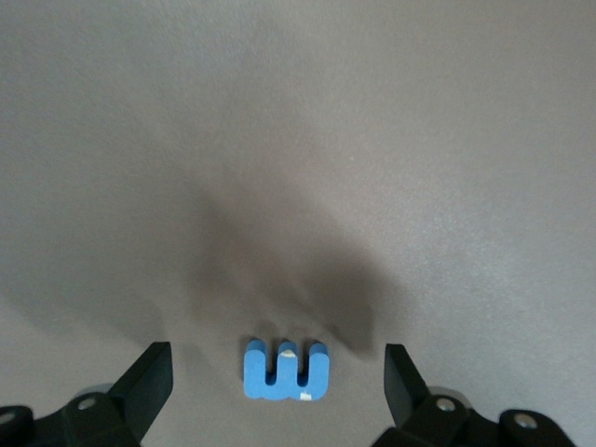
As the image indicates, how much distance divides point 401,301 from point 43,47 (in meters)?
0.171

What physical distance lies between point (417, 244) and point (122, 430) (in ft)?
0.385

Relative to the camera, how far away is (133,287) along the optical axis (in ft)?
0.501

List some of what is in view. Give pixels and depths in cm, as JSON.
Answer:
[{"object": "blue letter", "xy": [286, 370], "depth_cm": 15.2}]

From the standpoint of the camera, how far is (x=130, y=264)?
5.93 inches

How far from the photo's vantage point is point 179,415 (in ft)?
0.545

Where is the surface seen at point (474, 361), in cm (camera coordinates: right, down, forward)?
(7.7, 6.0, 15.9)

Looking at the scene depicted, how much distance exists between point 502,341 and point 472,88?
10.7 centimetres

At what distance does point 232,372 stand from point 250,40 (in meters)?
0.137

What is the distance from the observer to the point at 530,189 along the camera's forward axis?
142 millimetres

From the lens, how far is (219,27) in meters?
0.131

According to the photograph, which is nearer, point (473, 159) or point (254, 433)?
point (473, 159)

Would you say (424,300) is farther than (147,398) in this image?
Yes

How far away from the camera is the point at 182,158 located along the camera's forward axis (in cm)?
14.1

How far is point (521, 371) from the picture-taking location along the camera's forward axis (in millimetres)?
160

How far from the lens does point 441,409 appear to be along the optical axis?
0.335 feet

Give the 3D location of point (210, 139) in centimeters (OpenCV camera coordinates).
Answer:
(-3.5, -3.4, 14.0)

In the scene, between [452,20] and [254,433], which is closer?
[452,20]
